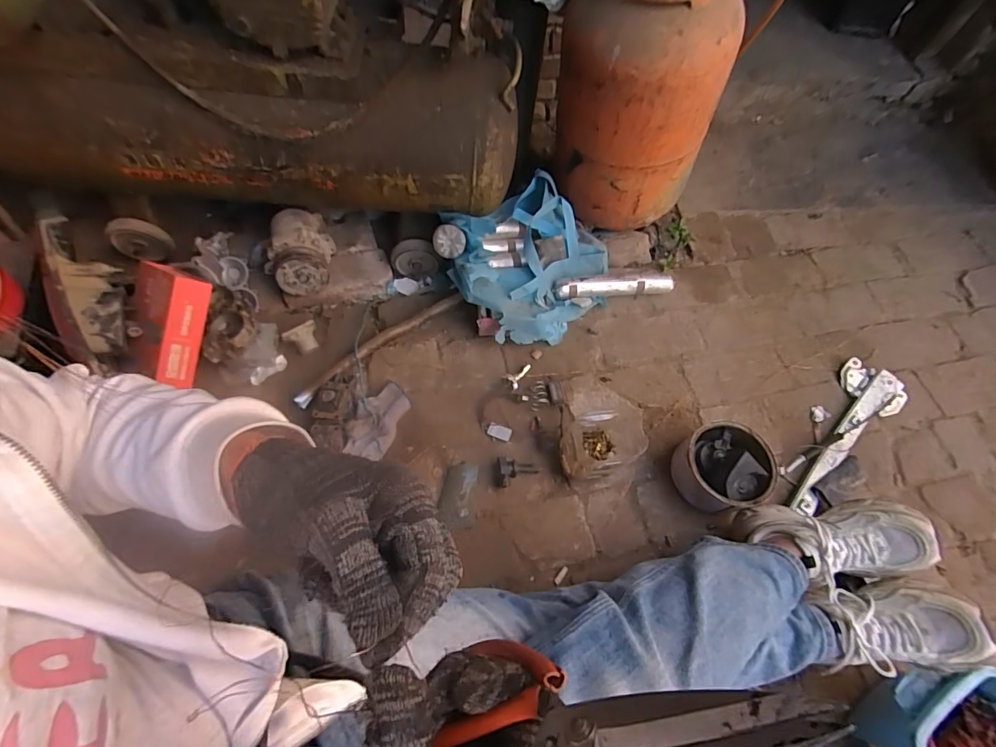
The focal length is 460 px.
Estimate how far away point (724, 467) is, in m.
0.75
